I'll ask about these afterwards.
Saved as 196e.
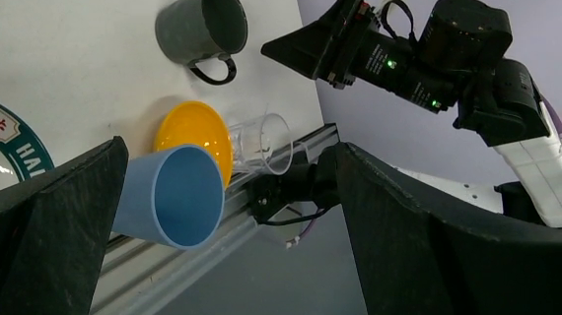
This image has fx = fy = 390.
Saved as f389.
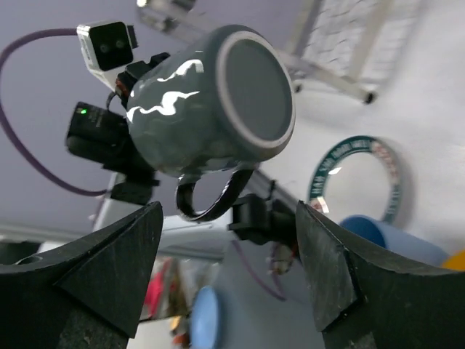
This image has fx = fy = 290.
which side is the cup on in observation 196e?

left

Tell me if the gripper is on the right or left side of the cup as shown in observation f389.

left

